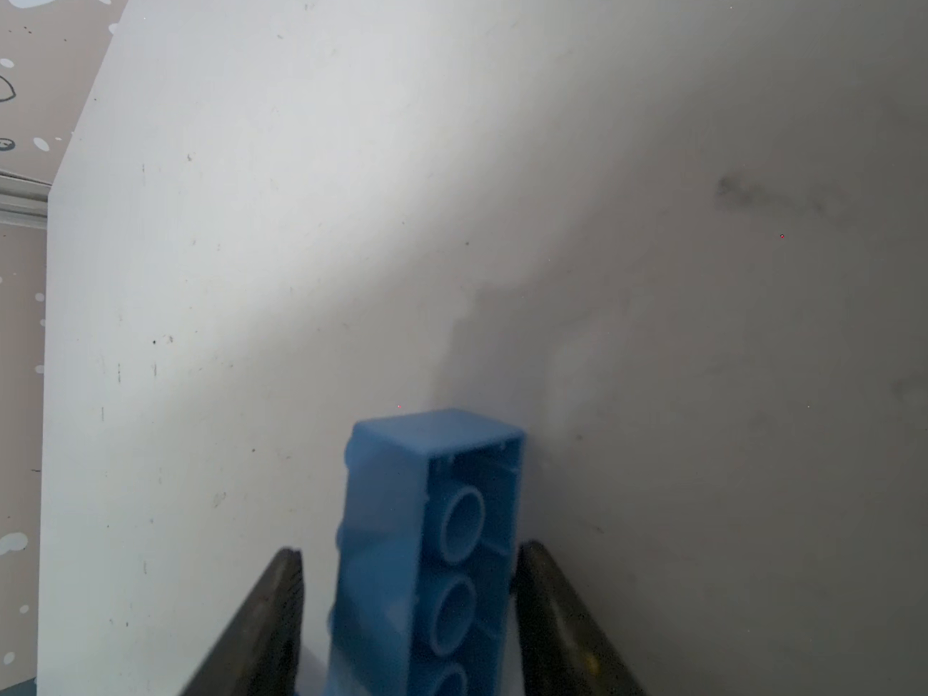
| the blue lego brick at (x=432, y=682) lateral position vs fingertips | Right by 0.005 metres. |
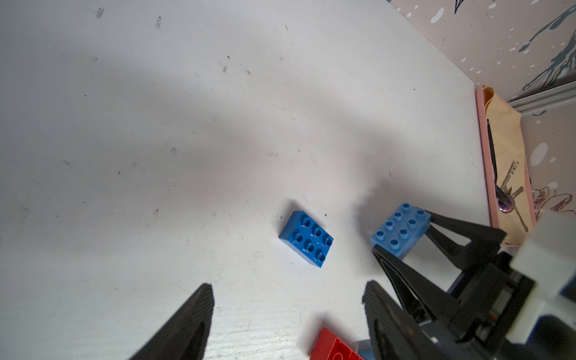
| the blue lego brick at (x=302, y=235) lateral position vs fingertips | Right by 0.015 metres. |
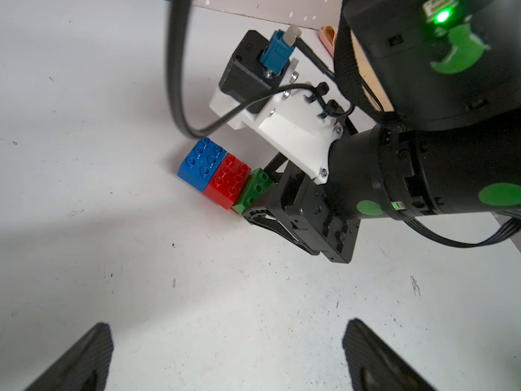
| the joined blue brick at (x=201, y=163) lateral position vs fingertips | Left by 0.026 metres. |
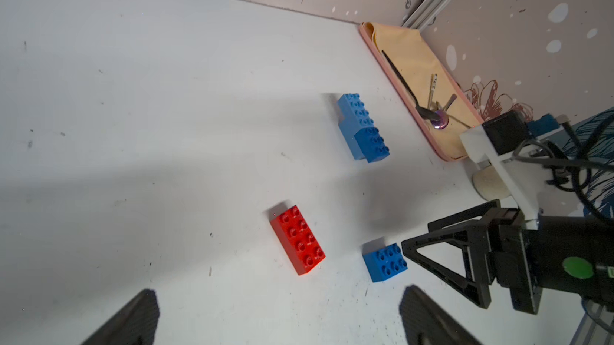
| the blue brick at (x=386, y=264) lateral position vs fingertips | Right by 0.135 metres. |
